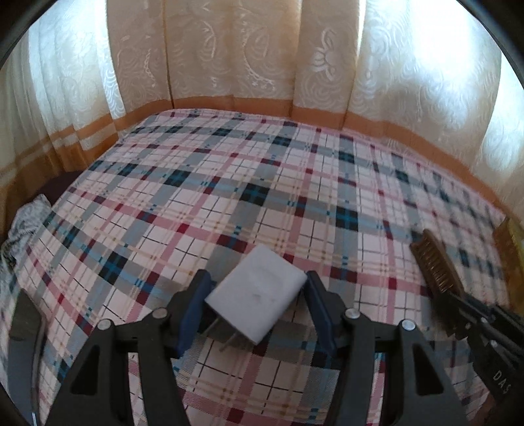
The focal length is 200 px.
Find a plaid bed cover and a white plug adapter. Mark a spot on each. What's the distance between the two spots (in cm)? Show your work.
Plaid bed cover: at (262, 183), depth: about 18.4 cm
White plug adapter: at (259, 292), depth: about 10.1 cm
Offset in the image plane: about 7.3 cm
Depth offset = 18.4 - 10.1 = 8.3 cm
Total distance = sqrt(offset in the image plane^2 + depth offset^2) = sqrt(7.3^2 + 8.3^2) = 11.1 cm
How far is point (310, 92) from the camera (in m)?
0.241
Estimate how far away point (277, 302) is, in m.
0.098
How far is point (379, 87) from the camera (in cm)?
19.3
